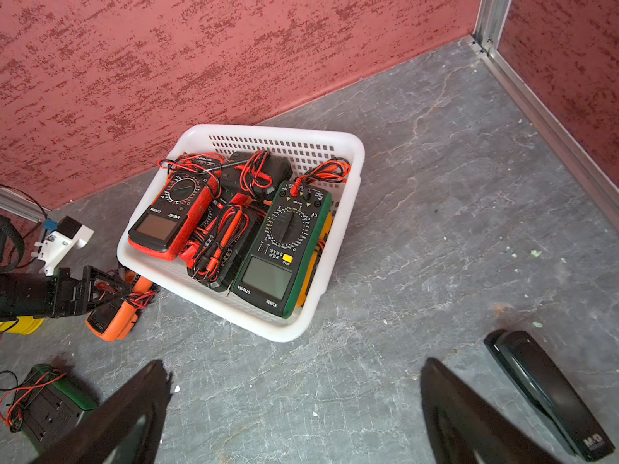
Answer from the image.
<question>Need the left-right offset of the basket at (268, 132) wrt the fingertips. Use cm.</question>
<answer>Around 3.7 cm to the left.</answer>
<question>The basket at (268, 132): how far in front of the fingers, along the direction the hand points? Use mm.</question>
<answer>Around 369 mm forward.</answer>
